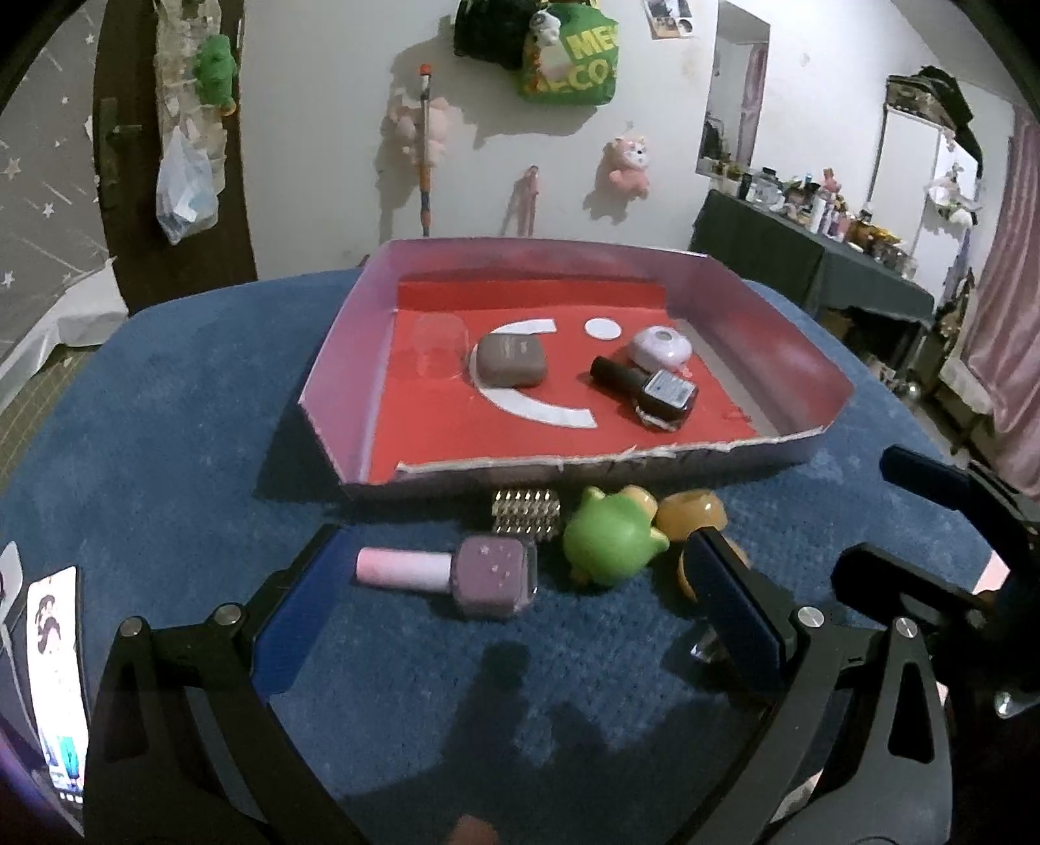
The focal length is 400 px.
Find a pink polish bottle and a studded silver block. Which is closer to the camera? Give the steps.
Pink polish bottle: pixel (455, 572), depth: about 15.5 cm
Studded silver block: pixel (527, 514), depth: about 17.5 cm
Compare the depths: 15.5 < 17.5
Closer: pink polish bottle
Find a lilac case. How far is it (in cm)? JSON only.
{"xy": [660, 348], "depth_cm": 28.8}
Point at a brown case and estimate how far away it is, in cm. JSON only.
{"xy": [511, 361], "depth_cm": 26.7}
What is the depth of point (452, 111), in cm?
105.4
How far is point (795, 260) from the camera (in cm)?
101.4
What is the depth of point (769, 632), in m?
0.061
